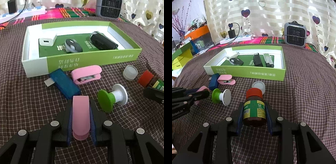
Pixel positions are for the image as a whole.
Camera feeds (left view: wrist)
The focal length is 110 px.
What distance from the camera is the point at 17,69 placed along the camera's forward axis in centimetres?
16.9

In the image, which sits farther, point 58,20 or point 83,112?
point 58,20

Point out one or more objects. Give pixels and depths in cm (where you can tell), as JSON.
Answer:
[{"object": "white power strip", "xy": [21, 15], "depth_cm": 33.5}, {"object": "grey fan heater", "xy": [108, 4], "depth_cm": 33.8}, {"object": "white charger", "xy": [47, 41], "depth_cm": 21.1}, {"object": "clear cap", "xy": [130, 72]}, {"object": "blue USB adapter", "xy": [64, 83], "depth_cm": 15.1}, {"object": "pink stapler", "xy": [87, 74], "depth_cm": 16.0}]

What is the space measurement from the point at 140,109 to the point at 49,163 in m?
0.16

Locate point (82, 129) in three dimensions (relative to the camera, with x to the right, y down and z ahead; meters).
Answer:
(0.000, 0.046, 0.094)

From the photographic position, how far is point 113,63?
0.684ft

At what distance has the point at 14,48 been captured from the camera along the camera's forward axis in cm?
20.5

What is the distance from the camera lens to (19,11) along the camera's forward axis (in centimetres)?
34.0

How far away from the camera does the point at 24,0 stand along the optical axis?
1.169 feet

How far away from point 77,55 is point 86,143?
0.12 metres

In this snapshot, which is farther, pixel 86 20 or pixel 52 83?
pixel 86 20

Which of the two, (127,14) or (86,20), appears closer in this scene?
(86,20)

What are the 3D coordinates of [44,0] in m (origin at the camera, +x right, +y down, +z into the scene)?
(-0.185, -0.407, 0.392)

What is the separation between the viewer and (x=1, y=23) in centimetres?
30.6

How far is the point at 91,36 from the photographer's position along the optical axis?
0.760ft

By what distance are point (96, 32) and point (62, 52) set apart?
0.319ft

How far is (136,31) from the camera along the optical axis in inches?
14.73

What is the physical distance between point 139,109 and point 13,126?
19.1cm
